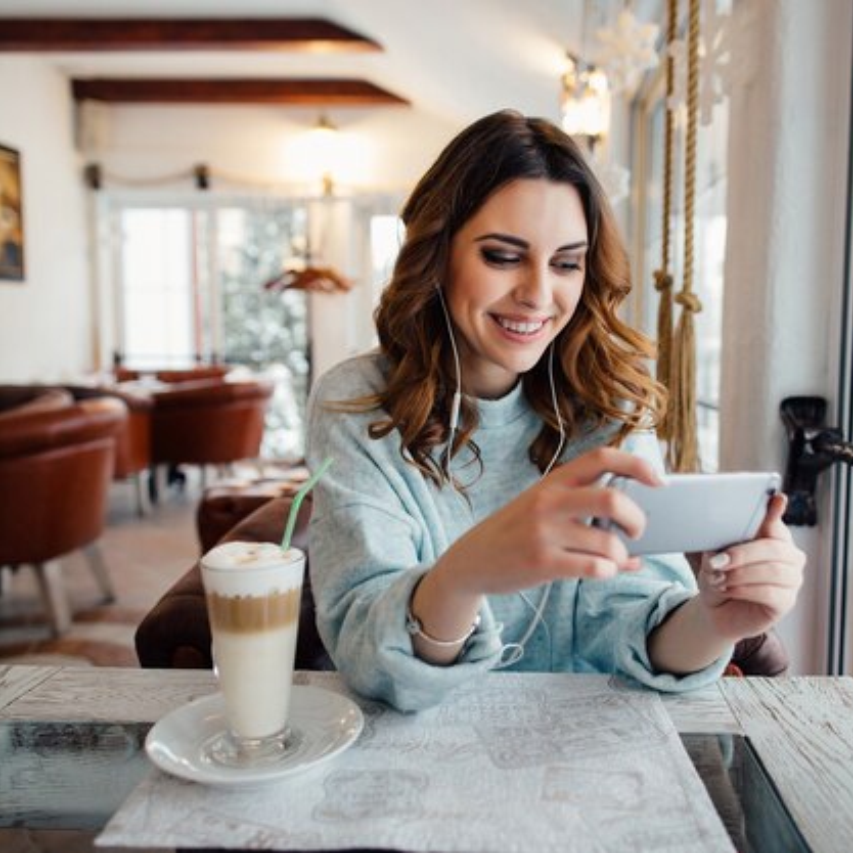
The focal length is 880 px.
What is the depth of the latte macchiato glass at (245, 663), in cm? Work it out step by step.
Edges: (251, 543), (251, 759)
True span ≈ 18.0 cm
Span in pixels = 759 - 543 = 216 px
Depth = focal length * true span / span in pixels = 880 * 18.0 / 216 = 73.3 cm
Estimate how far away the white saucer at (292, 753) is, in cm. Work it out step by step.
Edges: (144, 747), (365, 725)
True span ≈ 19.2 cm
Span in pixels = sqrt((365 - 144)^2 + (747 - 725)^2) = 222 px
Depth = focal length * true span / span in pixels = 880 * 19.2 / 222 = 76.1 cm
